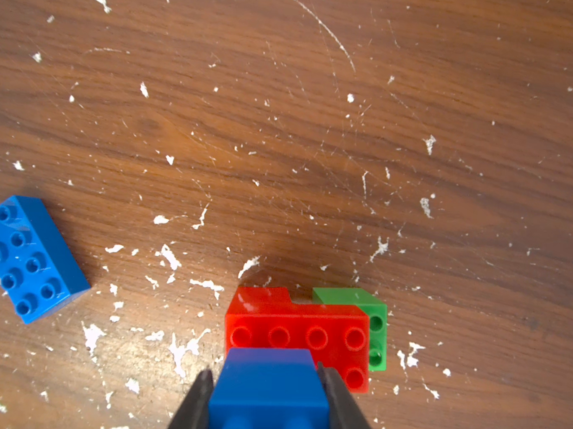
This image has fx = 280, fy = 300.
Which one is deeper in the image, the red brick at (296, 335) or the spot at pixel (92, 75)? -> the spot at pixel (92, 75)
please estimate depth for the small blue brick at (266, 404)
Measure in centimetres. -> roughly 7.0 centimetres
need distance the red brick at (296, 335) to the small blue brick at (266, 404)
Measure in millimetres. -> roughly 53 millimetres
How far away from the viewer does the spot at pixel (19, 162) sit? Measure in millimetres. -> roughly 169 millimetres
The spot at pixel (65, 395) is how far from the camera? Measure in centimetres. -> roughly 16.4 centimetres
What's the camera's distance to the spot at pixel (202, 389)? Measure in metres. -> roughly 0.077 metres
